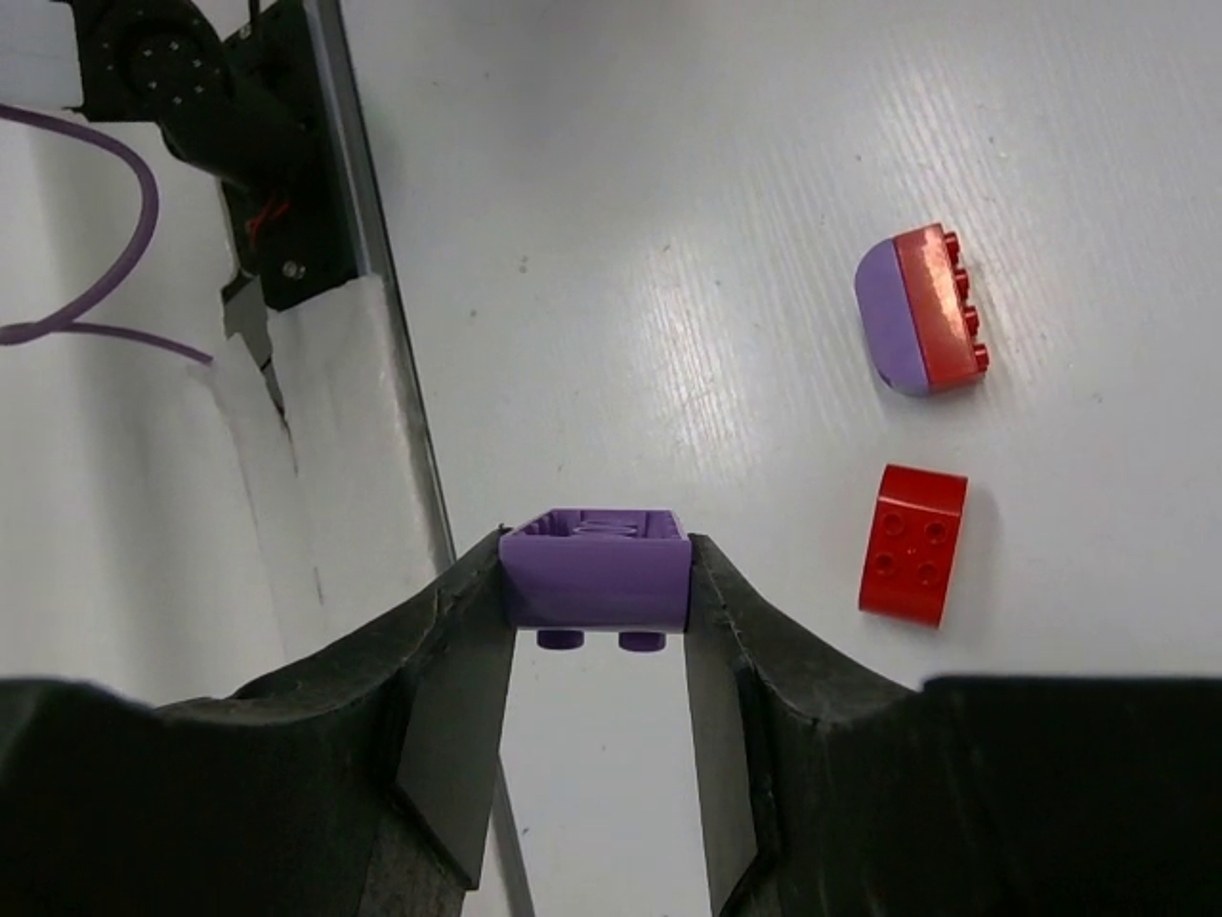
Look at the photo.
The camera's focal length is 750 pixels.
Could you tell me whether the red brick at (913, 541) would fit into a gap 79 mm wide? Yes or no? yes
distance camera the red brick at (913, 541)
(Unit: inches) 11.4 in
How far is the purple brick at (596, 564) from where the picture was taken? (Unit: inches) 4.9 in
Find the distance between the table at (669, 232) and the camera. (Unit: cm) 37.7 cm
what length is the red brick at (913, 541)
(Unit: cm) 5.9 cm
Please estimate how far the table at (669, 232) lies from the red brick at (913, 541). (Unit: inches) 7.6 in
